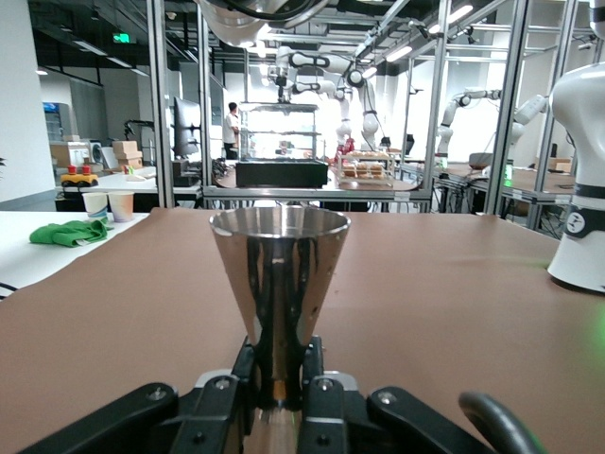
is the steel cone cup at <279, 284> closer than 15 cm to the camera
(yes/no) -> yes
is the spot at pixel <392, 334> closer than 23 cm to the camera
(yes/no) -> no
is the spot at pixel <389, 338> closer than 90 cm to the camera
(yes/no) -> yes
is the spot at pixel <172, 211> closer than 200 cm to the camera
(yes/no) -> yes
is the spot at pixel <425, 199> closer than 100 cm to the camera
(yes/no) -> no
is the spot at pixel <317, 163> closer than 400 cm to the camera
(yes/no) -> yes
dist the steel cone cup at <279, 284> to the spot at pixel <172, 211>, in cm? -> 120.5 cm
